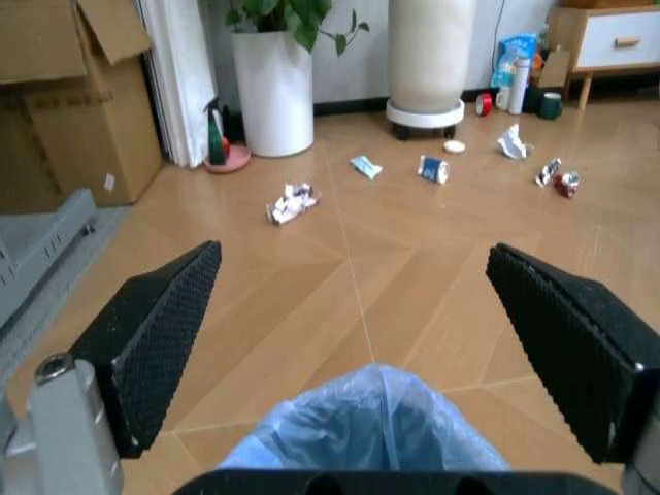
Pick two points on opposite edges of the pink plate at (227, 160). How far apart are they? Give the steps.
Actual span ≈ 21.2 cm
Edges: (210, 172), (247, 149)
Span in the image = √((247 - 210)² + (172 - 149)²) = 44 px
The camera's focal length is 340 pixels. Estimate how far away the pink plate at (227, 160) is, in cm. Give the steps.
Distance from the camera = focal length × actual span / span in the image = 340 × 21.2 / 44 = 163.8 cm
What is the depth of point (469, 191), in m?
1.263
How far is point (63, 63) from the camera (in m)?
1.097
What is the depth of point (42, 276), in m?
0.956
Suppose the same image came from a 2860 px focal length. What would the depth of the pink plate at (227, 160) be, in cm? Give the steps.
Distance from the camera = focal length × actual span / span in the image = 2860 × 21.2 / 44 = 1378.0 cm
